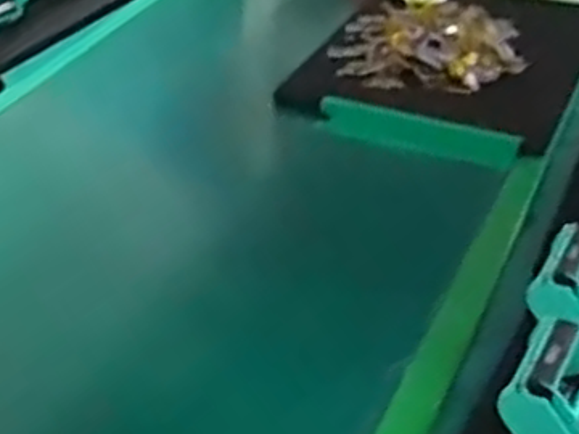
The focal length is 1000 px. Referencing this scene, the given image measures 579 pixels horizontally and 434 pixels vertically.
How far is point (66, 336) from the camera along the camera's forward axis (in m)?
0.821

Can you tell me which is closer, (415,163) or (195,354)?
(195,354)

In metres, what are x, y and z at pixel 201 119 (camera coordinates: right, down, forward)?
(-0.102, -0.112, 1.187)

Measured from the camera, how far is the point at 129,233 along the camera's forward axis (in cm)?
83.4

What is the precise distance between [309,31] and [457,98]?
1.778 feet

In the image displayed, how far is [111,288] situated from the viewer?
0.809 m

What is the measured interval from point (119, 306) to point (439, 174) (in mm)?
290

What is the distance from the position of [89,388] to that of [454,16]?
551mm

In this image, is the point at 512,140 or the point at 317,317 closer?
the point at 317,317

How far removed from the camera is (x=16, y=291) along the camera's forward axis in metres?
0.826

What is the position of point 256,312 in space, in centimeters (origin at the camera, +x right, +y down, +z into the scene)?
(-2.5, 7.3, 76.3)

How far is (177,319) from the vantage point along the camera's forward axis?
0.788 metres

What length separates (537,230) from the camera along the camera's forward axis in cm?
75.9

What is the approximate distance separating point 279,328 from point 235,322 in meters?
0.037

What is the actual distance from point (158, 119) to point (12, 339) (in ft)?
1.242

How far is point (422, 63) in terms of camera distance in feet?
3.130

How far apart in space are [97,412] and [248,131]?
0.524 m

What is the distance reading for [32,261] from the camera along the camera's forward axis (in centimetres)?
82.3

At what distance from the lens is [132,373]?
31.73 inches

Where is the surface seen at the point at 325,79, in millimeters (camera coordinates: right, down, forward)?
(33, -125, 930)
